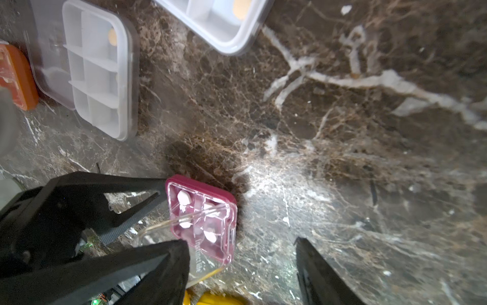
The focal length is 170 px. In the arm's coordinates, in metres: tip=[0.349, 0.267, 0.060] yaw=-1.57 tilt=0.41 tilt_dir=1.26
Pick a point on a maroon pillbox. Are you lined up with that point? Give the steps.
Maroon pillbox: at (203, 219)
Spot straight below the gripper: (266, 199)
Gap right in the picture ≈ -0.047 m
Gap up in the picture ≈ -0.017 m
Picture right, in the arm's axes = (cos(yaw), sin(yaw)) = (cos(-1.57), sin(-1.57)) = (0.001, -1.000)
Picture up, in the arm's axes = (-sin(yaw), cos(yaw)) = (1.000, 0.001)
Move = gap right × picture right + gap up × picture up = -0.047 × (0.001, -1.000) + (-0.017) × (1.000, 0.001) = (-0.017, 0.047) m
New position = tip + move = (0.349, 0.267) + (-0.017, 0.047) = (0.332, 0.314) m
Length of the move = √((-0.017)² + 0.047²) = 0.050 m
Lined up (within 0.02 m)? 0.050 ≥ 0.02, so no
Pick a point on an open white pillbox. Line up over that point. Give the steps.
Open white pillbox: at (100, 79)
Spot straight below the gripper: (266, 199)
Gap right in the picture ≈ -0.147 m
Gap up in the picture ≈ 0.084 m
Picture right, in the arm's axes = (cos(yaw), sin(yaw)) = (cos(-1.57), sin(-1.57)) = (0.001, -1.000)
Picture up, in the arm's axes = (-sin(yaw), cos(yaw)) = (1.000, 0.001)
Move = gap right × picture right + gap up × picture up = -0.147 × (0.001, -1.000) + 0.084 × (1.000, 0.001) = (0.084, 0.147) m
New position = tip + move = (0.349, 0.267) + (0.084, 0.147) = (0.433, 0.414) m
Length of the move = √(0.084² + 0.147²) = 0.169 m
Lined up before moving (within 0.02 m)? 0.169 ≥ 0.02, so no
